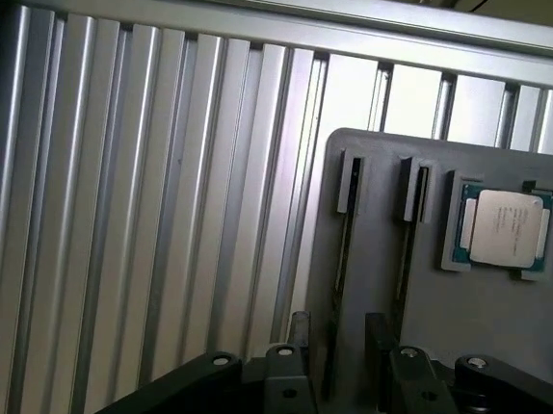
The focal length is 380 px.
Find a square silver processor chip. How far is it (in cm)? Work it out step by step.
Pixel: (508, 216)
Opposite edges: (501, 264), (512, 192)
Size in pixels = sqrt((512 - 501)^2 + (264 - 192)^2) = 73 px
Actual size ≈ 4.1 cm
Depth = focal length * actual size / size in pixels = 380 * 4.1 / 73 = 21.3 cm
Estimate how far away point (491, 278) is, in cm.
22.7
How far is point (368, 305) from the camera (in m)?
0.228
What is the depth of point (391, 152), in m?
0.225
